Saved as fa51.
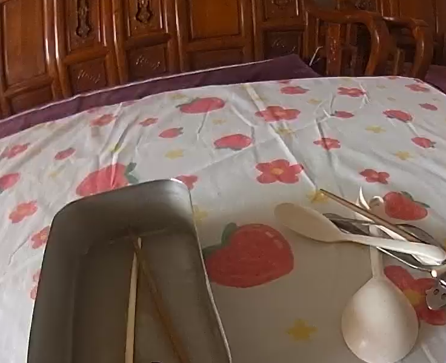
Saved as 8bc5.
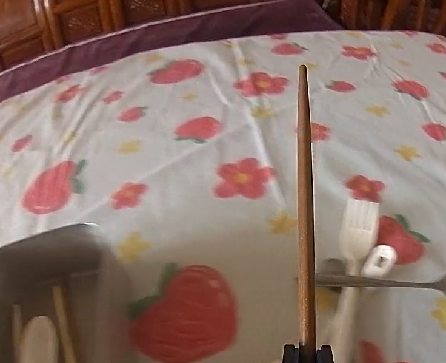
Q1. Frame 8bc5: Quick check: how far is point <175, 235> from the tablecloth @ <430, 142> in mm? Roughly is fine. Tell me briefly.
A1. It comes to 277 millimeters.

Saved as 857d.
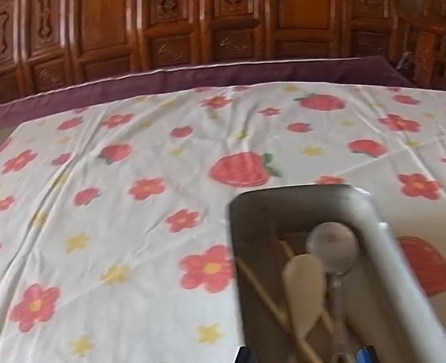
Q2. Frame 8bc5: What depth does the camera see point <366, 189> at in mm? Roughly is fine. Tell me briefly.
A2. The camera is 314 millimeters from point <366, 189>.

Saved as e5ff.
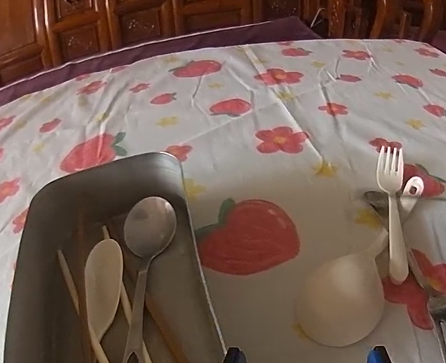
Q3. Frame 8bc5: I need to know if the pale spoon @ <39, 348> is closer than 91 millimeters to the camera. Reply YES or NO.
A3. NO

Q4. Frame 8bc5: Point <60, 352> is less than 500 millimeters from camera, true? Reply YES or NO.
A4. YES

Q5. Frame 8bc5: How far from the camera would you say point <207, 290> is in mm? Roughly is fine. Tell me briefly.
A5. 262 millimeters or so.

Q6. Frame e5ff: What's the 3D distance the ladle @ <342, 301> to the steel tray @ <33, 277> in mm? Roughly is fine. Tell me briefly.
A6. The distance is about 206 millimeters.

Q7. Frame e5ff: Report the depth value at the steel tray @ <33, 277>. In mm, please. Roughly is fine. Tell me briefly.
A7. About 229 millimeters.

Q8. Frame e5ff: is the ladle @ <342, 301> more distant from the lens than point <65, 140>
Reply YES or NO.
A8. NO

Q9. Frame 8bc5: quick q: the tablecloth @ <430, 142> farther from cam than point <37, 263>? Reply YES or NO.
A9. YES

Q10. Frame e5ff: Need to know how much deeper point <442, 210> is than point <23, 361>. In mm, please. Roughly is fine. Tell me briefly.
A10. 105 millimeters more distance.

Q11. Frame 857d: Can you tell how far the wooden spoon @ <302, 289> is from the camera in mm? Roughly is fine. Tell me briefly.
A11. Somewhere near 264 millimeters.

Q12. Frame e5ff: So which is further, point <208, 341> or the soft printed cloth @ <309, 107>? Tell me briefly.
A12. The soft printed cloth @ <309, 107> is farther.

